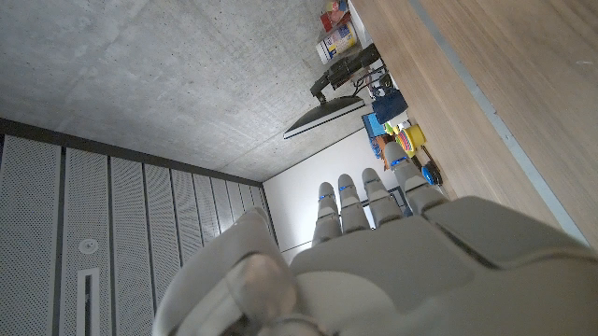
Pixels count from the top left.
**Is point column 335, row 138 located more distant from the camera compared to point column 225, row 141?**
yes

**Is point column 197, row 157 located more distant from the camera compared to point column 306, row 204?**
no

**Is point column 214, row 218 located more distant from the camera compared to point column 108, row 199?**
yes

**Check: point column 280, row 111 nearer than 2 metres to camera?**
yes

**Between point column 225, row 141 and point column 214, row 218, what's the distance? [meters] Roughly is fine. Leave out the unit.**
0.6

